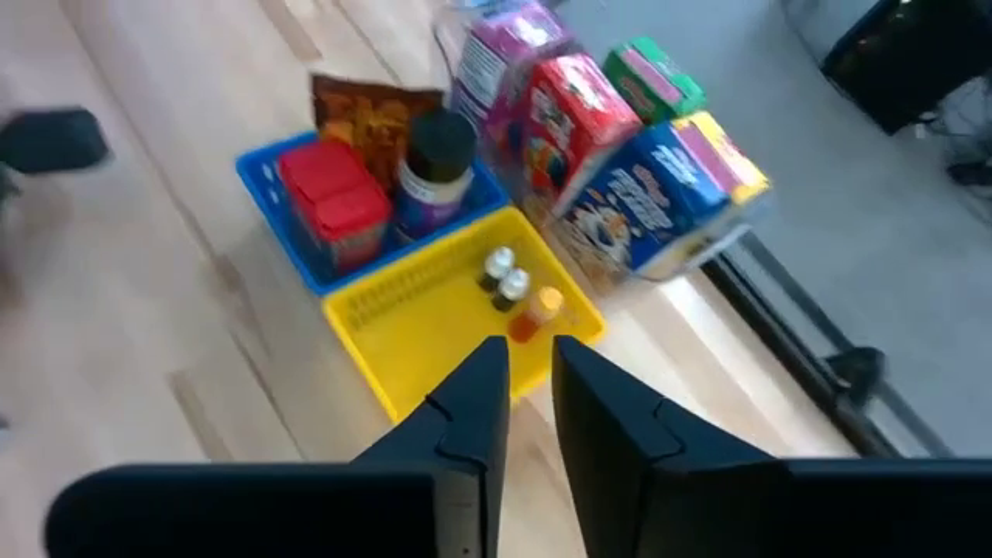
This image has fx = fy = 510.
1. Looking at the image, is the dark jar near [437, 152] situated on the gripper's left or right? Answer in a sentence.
To reach the dark jar near [437, 152], the hand has to go left.
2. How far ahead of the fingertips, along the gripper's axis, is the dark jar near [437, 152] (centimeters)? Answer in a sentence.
Projected onto the approach axis, the distance from the fingertips to the dark jar near [437, 152] comes to 20.7 cm.
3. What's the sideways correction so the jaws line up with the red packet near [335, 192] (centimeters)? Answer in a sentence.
Lining my fingers up with the red packet near [335, 192] takes a sideways move of 10.5 cm to the left.
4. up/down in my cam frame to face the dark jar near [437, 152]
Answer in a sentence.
Pointing the TCP at the dark jar near [437, 152] means moving it in the image up.
